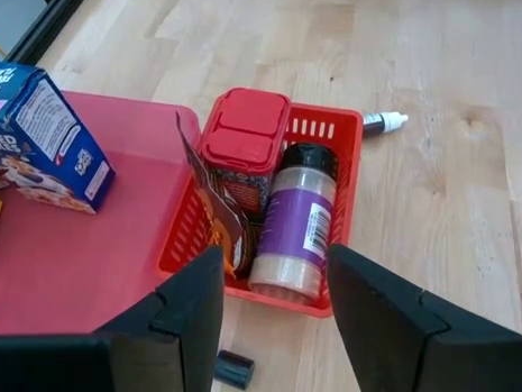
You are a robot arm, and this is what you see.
**Question:** How far apart are the fingertips and the purple-labelled shaker at [292, 217]? Round it.
**Answer:** 5 inches.

**Question:** From what the wrist cam shows, up or down to be dead-on the red-lidded jar at [241, 134]?
**Answer:** Up.

**Question:** Tell me how much farther the gripper must advance to line up with the red-lidded jar at [241, 134]. Round it.
**Answer:** 5 inches.

**Question:** How should the jaws travel relative to themselves to get to the red basket at [346, 129]? Round it.
**Answer:** Right 3 inches / up 0 inches / forward 7 inches.

**Question:** With respect to the gripper, is the red tray at [90, 246] located on the left or on the right?
**Answer:** Left.

